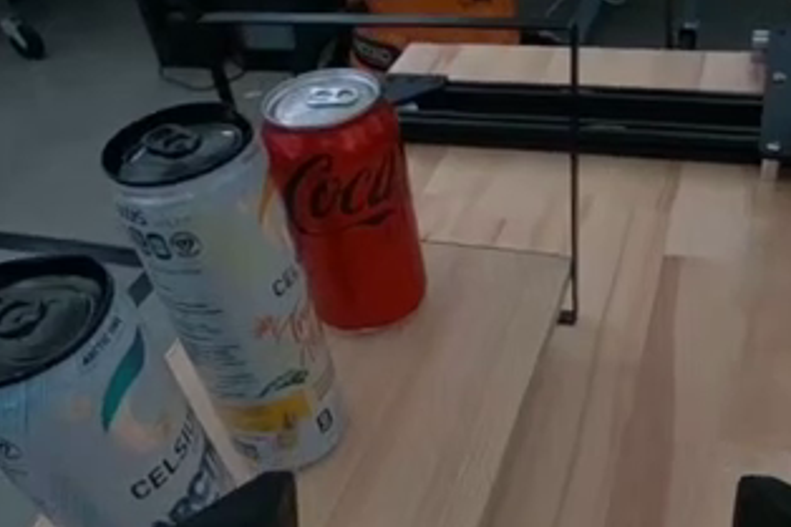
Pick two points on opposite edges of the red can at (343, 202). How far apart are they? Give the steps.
Actual size: about 12.6 cm
Endpoints: (320, 72), (367, 328)
Size in the image = sqrt((367 - 320)^2 + (328 - 72)^2) = 260 px
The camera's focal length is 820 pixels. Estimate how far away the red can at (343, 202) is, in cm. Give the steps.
Depth = focal length * actual size / size in the image = 820 * 12.6 / 260 = 39.7 cm
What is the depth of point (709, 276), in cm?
51.5
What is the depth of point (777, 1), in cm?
279.5
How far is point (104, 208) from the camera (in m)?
2.366
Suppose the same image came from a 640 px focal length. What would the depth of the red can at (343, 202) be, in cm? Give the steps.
Depth = focal length * actual size / size in the image = 640 * 12.6 / 260 = 31.0 cm
